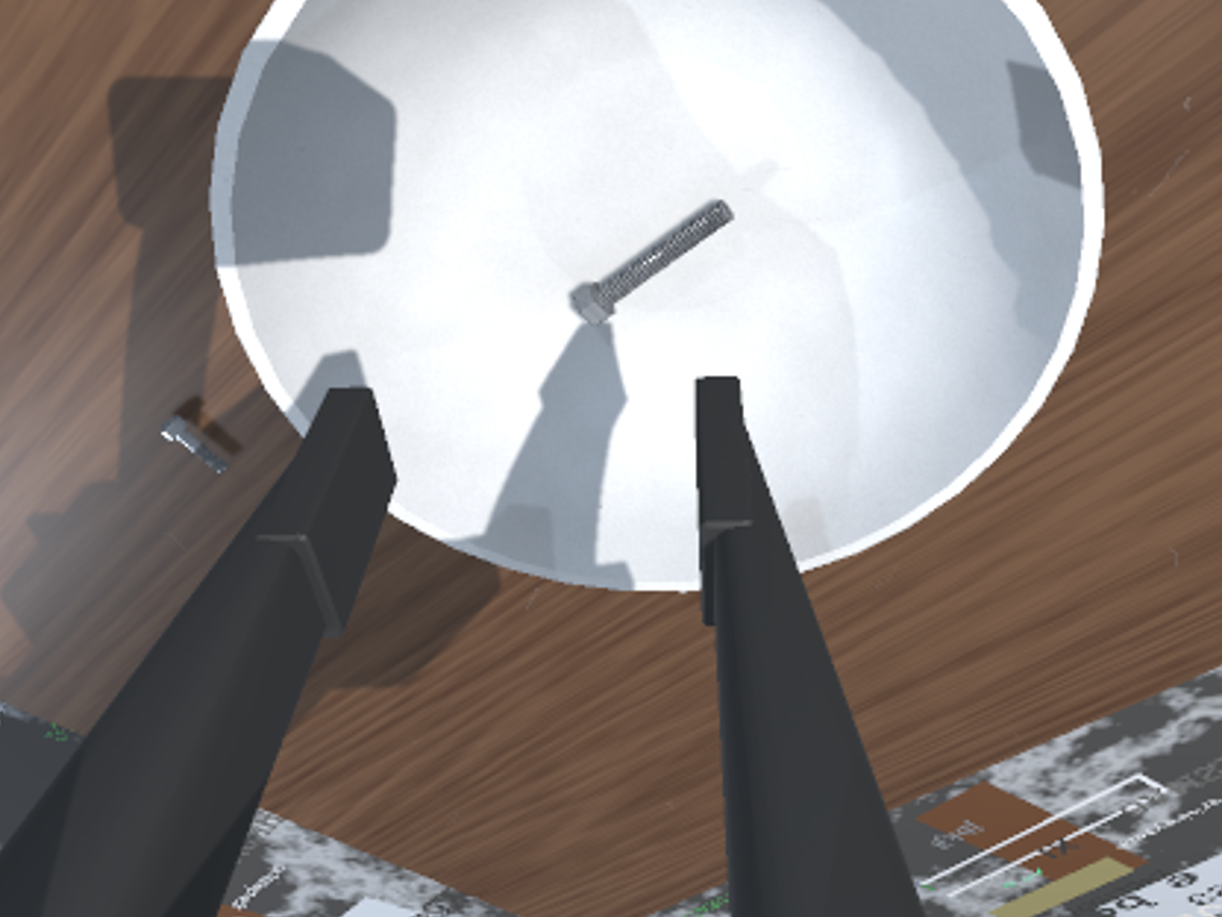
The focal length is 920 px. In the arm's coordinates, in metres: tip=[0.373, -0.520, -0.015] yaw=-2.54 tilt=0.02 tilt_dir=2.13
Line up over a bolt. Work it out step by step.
Bolt: at (650, 265)
Going straight down, the gripper lands at: (572, 244)
Offset right in the image: about 0.017 m
Offset up in the image: about -0.002 m
Image right, in the arm's axes = (cos(yaw), sin(yaw)) = (cos(-2.54), sin(-2.54)) = (-0.824, -0.566)
Image up, in the arm's axes = (-sin(yaw), cos(yaw)) = (0.566, -0.824)
Move = offset right * image right + offset up * image up = 0.017 * (-0.824, -0.566) + (-0.002) * (0.566, -0.824) = (-0.015, -0.008) m
New position = tip + move = (0.373, -0.520) + (-0.015, -0.008) = (0.358, -0.528) m
Length of the move = sqrt((-0.015)^2 + (-0.008)^2) = 0.017 m
Lined up to begin with (within 0.02 m)? 0.017 < 0.02, so yes
